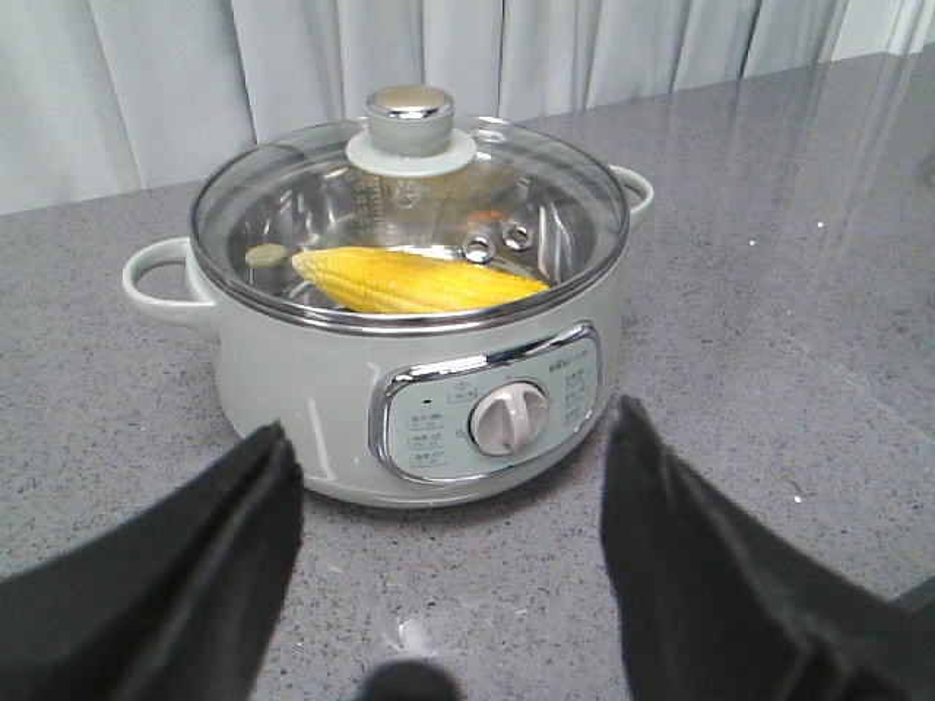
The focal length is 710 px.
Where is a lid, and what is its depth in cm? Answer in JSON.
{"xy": [417, 178], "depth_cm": 36.1}
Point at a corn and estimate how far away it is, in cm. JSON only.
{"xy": [377, 281], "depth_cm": 42.9}
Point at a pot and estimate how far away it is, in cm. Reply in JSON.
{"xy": [443, 408], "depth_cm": 32.2}
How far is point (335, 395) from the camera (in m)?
0.327
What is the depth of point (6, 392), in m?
0.472
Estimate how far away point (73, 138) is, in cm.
66.0
